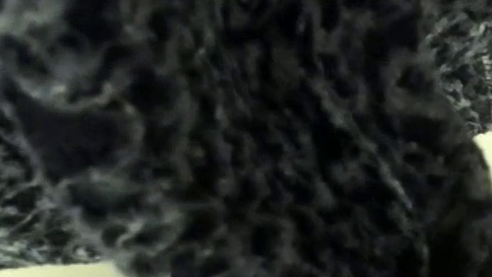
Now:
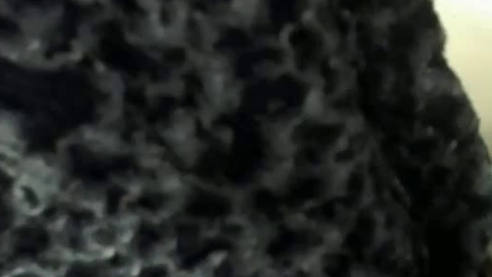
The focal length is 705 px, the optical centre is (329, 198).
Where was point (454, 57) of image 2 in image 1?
out of view
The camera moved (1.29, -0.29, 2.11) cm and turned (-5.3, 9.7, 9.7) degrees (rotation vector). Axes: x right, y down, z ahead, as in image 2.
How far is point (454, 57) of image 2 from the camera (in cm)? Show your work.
Match in image 1: out of view, so can't triangulate
Depth ≈ 39.4 cm
